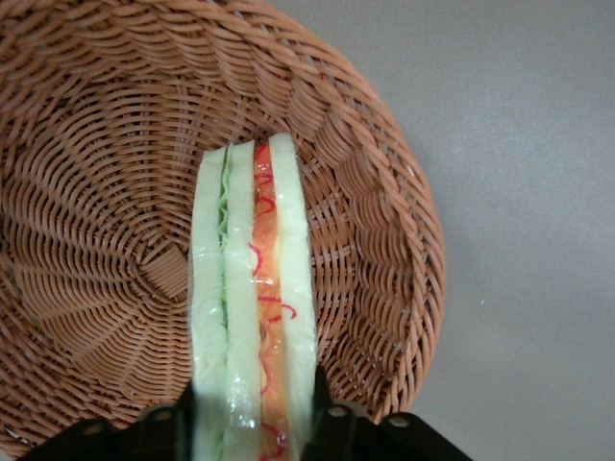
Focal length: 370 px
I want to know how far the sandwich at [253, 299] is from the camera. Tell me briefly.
The camera is 14.0 centimetres from the sandwich at [253, 299].
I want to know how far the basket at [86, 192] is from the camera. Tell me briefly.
The camera is 20.9 centimetres from the basket at [86, 192].
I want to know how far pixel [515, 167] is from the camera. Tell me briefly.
The camera is 20.7 centimetres from pixel [515, 167].
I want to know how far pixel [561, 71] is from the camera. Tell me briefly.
The camera is 19.1 centimetres from pixel [561, 71].
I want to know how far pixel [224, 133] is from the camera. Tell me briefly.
The camera is 19.2 centimetres from pixel [224, 133].
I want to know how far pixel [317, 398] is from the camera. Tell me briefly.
The camera is 13.0 centimetres from pixel [317, 398].
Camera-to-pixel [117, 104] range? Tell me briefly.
Its depth is about 19.4 centimetres.
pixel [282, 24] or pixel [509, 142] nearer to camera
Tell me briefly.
Pixel [282, 24], by the look of it.
